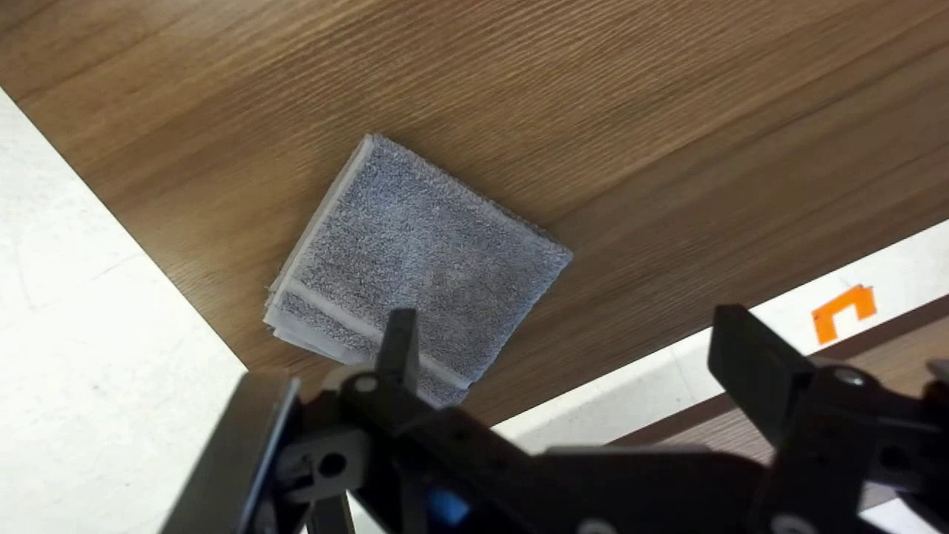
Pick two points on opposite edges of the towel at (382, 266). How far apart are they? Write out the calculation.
Real span ≈ 16.0 cm
Opposite edges: (310, 223), (505, 341)
Span in pixels = √((505 - 310)² + (341 - 223)²) = 228 px
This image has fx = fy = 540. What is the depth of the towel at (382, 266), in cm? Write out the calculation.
Depth = focal length × real span / span in pixels = 540 × 16.0 / 228 = 37.9 cm
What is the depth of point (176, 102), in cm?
34.1
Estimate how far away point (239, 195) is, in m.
0.371
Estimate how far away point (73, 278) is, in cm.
109.1
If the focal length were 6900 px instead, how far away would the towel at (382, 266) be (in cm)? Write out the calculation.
Depth = focal length × real span / span in pixels = 6900 × 16.0 / 228 = 484.2 cm
